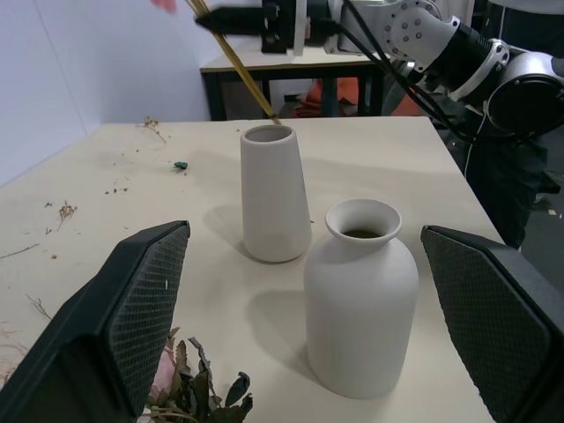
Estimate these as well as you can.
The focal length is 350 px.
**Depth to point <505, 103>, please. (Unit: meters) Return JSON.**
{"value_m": 0.307}

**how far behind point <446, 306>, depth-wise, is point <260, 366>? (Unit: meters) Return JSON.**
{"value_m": 0.188}

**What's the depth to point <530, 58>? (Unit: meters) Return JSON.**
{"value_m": 0.302}

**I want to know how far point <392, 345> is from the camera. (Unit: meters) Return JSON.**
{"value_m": 0.228}

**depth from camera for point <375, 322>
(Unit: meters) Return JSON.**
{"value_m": 0.214}

